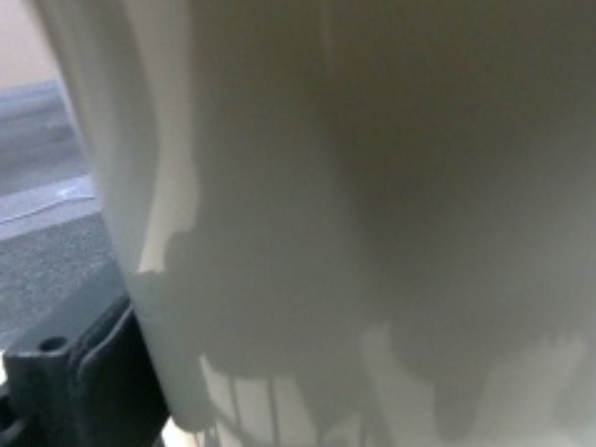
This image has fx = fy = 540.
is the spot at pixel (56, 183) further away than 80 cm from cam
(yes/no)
Yes
